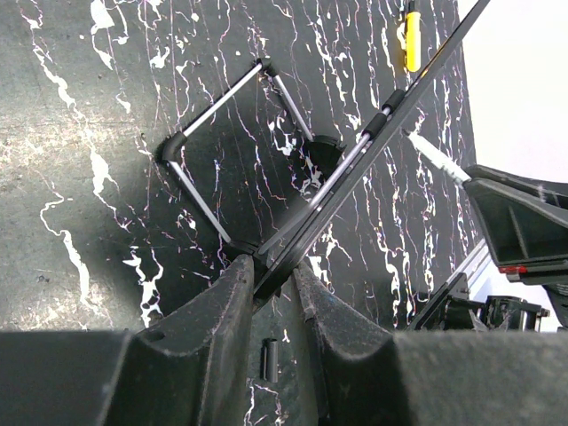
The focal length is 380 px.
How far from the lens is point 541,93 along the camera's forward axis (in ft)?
2.31

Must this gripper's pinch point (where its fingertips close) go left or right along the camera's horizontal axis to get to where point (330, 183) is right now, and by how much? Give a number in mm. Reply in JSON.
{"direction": "right", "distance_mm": 24}

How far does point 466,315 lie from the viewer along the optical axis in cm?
63.4

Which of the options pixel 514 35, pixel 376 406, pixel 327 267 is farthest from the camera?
pixel 514 35

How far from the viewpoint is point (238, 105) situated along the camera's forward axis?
0.35 m

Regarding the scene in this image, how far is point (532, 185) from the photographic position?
0.30 metres

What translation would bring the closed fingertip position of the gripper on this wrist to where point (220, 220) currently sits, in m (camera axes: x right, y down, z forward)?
(-0.051, -0.013, 0.189)

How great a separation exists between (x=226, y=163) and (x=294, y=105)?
0.347 feet

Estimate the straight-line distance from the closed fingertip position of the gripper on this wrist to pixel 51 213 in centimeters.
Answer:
17.4

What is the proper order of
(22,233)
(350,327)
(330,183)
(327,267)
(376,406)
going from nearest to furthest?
(376,406) < (350,327) < (330,183) < (22,233) < (327,267)

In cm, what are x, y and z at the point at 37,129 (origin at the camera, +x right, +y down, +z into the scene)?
(-15.6, -5.3, 23.7)

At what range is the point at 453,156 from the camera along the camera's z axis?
2.304ft

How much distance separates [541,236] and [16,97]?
38.4 cm

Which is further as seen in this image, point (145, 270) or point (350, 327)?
point (145, 270)

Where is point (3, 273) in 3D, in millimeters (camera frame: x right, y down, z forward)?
(-170, 37, 226)

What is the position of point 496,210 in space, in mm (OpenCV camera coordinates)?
(167, -2, 303)

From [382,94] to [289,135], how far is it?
0.20 m

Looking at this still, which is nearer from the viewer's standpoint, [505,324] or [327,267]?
[327,267]

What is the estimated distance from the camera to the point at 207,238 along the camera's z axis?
1.081ft

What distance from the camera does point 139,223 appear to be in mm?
286

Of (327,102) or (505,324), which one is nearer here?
(327,102)

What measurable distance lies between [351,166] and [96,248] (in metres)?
0.19

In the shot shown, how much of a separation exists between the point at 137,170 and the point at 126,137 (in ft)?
0.08

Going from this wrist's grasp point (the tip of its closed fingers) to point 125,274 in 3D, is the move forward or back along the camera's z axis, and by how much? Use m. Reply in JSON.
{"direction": "forward", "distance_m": 0.129}

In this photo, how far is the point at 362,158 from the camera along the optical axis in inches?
6.48

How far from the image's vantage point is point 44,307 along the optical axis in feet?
0.79

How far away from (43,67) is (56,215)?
9.4 centimetres
